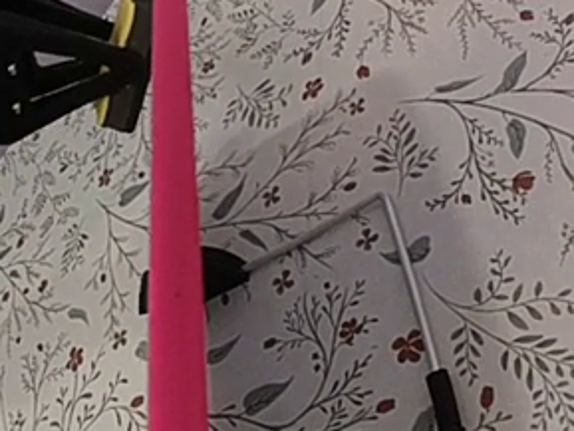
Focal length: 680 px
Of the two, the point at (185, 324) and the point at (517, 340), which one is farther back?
the point at (517, 340)
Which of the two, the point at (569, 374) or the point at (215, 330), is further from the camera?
the point at (215, 330)
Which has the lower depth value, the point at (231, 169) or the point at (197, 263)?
the point at (197, 263)
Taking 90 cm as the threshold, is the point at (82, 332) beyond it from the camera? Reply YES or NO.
NO
